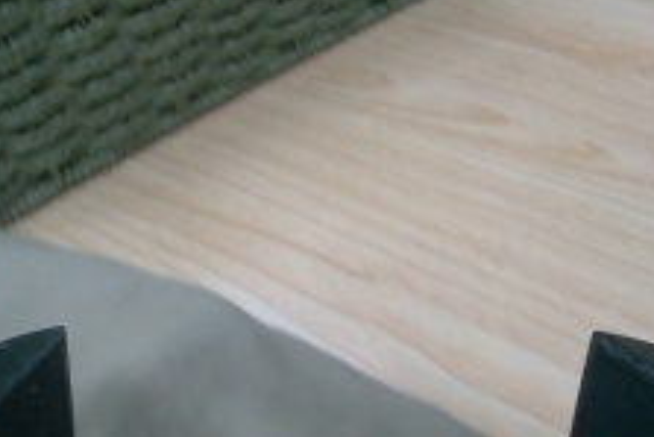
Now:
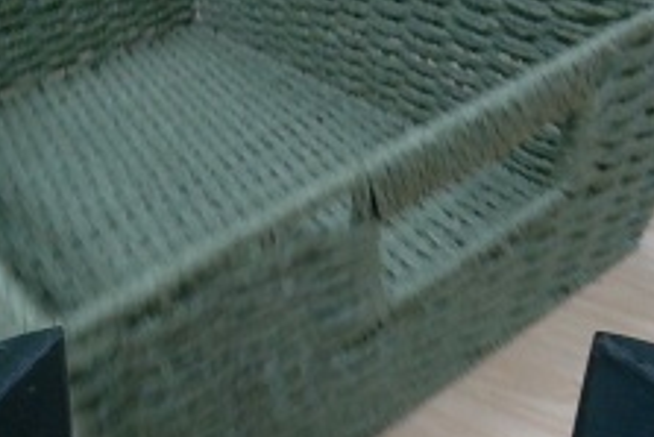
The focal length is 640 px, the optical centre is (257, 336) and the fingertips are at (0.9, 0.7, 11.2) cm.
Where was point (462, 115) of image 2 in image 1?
out of view
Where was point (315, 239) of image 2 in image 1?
out of view
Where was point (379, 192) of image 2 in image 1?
out of view
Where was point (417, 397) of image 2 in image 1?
[232, 86]
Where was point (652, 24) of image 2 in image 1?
out of view
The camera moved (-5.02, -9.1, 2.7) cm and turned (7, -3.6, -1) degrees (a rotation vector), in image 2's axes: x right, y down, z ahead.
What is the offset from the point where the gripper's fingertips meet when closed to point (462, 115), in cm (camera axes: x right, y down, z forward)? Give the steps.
Same point in image 1: out of view, so can't triangulate
Depth ≈ 16.2 cm
Right of the camera = (x - centre x) · depth / focal length = (462 - 257) · 16.2 / 640 = 5.2 cm
Down from the camera = (y - centre y) · depth / focal length = (115 - 336) · 16.2 / 640 = -5.6 cm
From the fingertips = (right, down, depth) - fingertips = (5.2, -5.6, 16.2) - (0.9, 0.7, 11.2) = (4.3, -6.3, 5.0) cm
Between the fingers? no
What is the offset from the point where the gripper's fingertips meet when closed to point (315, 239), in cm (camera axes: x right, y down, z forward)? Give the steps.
Same point in image 1: out of view, so can't triangulate
Depth ≈ 15.0 cm
Right of the camera = (x - centre x) · depth / focal length = (315 - 257) · 15.0 / 640 = 1.4 cm
Down from the camera = (y - centre y) · depth / focal length = (239 - 336) · 15.0 / 640 = -2.3 cm
From the fingertips = (right, down, depth) - fingertips = (1.4, -2.3, 15.0) - (0.9, 0.7, 11.2) = (0.5, -3.0, 3.8) cm
Between the fingers? no
